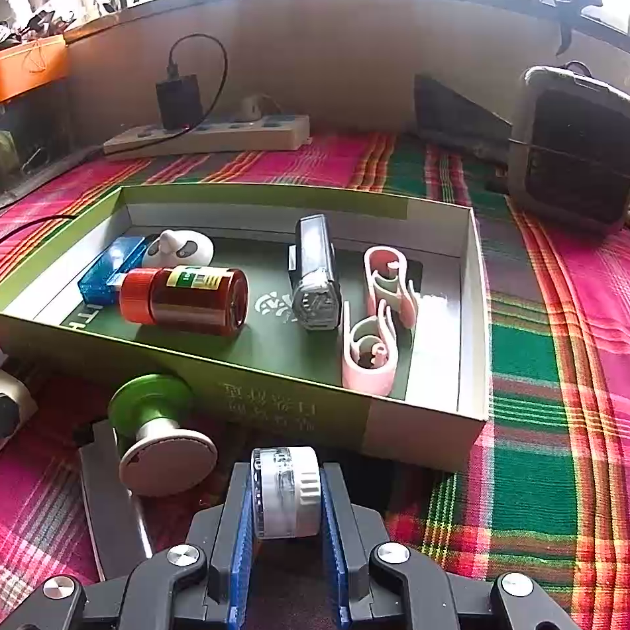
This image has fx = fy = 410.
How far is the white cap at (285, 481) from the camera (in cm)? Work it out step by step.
Physical span ≈ 2.6 cm
Endpoints: (284, 447), (289, 537)
Span in the image = √((289 - 284)² + (537 - 447)²) = 90 px
Depth = focal length · physical span / span in the image = 410 · 2.6 / 90 = 11.8 cm
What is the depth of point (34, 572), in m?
0.12
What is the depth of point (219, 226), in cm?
26.5
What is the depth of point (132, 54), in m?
0.43
